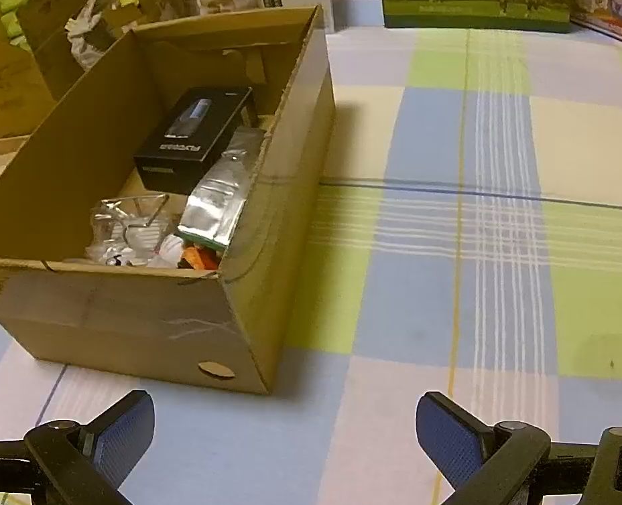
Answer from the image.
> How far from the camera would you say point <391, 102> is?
About 0.543 m
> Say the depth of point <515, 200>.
About 0.423 m
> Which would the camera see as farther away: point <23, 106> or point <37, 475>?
Point <23, 106>
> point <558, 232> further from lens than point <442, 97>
No
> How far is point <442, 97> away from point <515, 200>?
About 0.177 m
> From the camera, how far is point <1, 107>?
About 1.121 m
